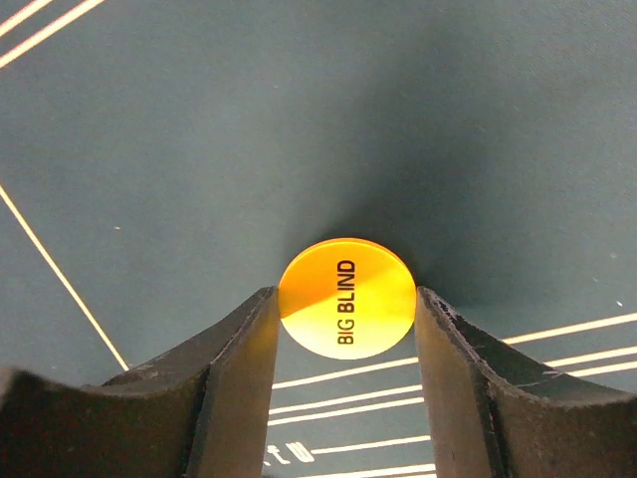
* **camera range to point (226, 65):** 13cm.
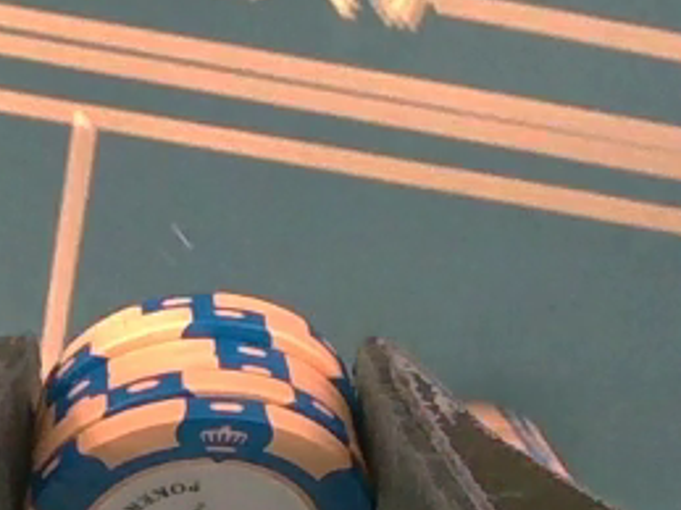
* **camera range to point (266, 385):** 13cm.
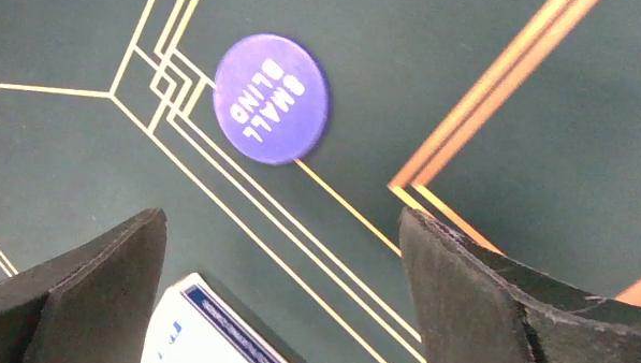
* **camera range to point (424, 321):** 13cm.
